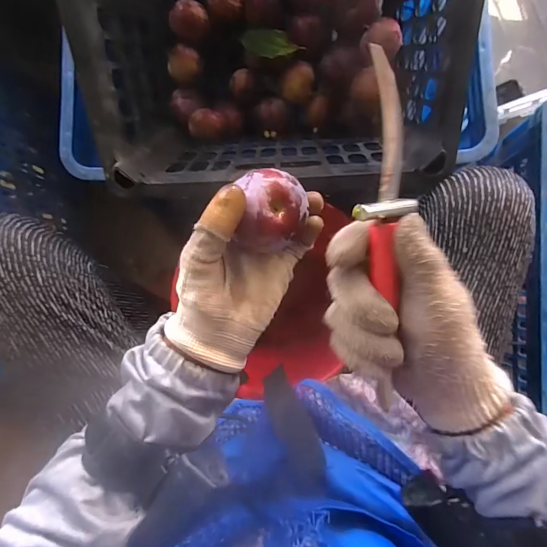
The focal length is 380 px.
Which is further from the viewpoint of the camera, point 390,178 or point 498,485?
point 498,485

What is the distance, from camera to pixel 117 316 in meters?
0.427

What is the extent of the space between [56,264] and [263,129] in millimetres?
334

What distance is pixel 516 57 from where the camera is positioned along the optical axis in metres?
0.816

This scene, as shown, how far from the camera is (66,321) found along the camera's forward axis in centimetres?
37.1

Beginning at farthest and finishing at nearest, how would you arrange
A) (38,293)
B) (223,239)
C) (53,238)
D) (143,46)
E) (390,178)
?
(143,46)
(53,238)
(38,293)
(223,239)
(390,178)

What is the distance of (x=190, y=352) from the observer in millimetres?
242

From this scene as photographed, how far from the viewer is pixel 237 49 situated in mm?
531

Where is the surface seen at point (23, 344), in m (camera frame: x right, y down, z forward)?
(-0.233, 0.066, 0.355)

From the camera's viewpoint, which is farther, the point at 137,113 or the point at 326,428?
the point at 137,113

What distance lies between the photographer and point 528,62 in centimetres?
79.8

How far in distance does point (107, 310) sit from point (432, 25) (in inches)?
17.77

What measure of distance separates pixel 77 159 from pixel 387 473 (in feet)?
1.653

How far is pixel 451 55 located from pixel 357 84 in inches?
6.34

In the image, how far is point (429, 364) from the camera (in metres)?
0.220

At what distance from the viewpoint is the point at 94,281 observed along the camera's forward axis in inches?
16.48

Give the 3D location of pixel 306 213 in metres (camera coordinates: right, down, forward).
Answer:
(0.022, -0.040, 0.251)

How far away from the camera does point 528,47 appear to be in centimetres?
79.5

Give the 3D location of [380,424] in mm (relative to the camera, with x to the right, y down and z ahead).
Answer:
(103, 145, 365)

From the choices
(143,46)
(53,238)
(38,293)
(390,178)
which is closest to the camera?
(390,178)

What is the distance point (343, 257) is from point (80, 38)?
0.302m

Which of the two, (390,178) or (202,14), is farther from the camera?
(202,14)

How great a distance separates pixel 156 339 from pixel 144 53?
390mm
